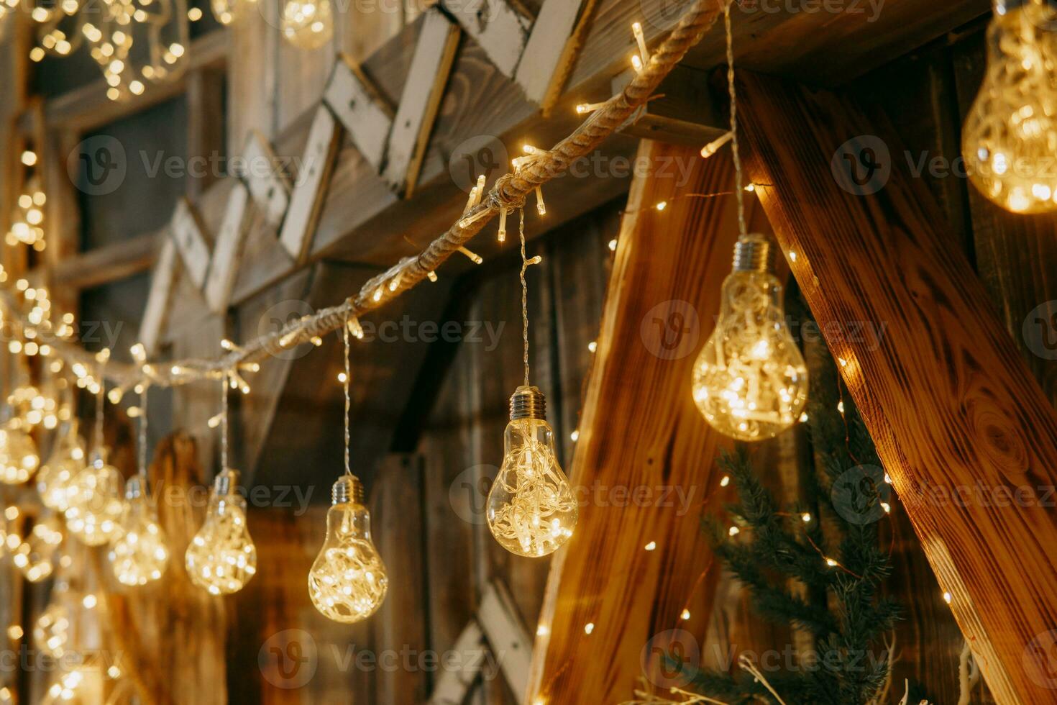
- The hanging wire cord @ (346,396) is how far from point (533,452)?
(A) 0.60 m (B) 0.28 m
- B
- Camera-wise, the hanging wire cord @ (346,396) or the decorative led bulb @ (751,353), which is closer?
(A) the hanging wire cord (B) the decorative led bulb
- B
- How far away does point (444,359) sit from the point where this was shot?
(A) 5.49 m (B) 3.19 m (C) 1.85 m
- C
- In this picture, how far from the camera is point (488,152)?
(A) 2.70 m (B) 0.69 m (C) 1.37 m
- C
- Checking: how far is point (533,452) from my camera right now?
(A) 0.72 m (B) 0.47 m (C) 1.13 m (D) 0.30 m
- C
- Say the depth of point (377,368).
(A) 1.77 m (B) 0.84 m (C) 1.22 m
- A
- Measure the straight-line distance from point (444,359) to the decorative led bulb @ (751,353).
(A) 0.37 m (B) 1.70 m (C) 0.79 m
- C
